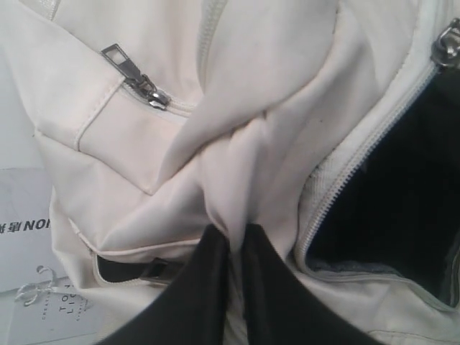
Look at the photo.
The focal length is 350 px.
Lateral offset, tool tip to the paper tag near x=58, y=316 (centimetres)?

Around 10.9 cm left.

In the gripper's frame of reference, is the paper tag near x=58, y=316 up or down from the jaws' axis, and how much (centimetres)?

Move 10.1 cm down.

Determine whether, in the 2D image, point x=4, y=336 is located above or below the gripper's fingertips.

In the 2D image, point x=4, y=336 is below the gripper's fingertips.

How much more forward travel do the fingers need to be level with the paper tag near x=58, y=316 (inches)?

2.9 in more.

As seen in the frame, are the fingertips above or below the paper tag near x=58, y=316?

In the frame, the fingertips are above the paper tag near x=58, y=316.

